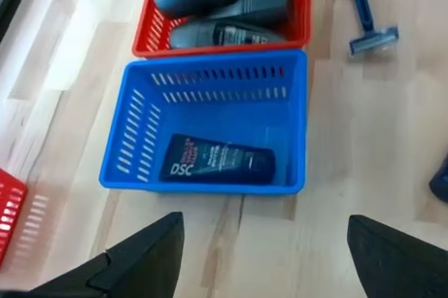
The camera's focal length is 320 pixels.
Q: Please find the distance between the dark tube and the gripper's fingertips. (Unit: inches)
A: The distance separating the dark tube from the fingertips is 5.9in.
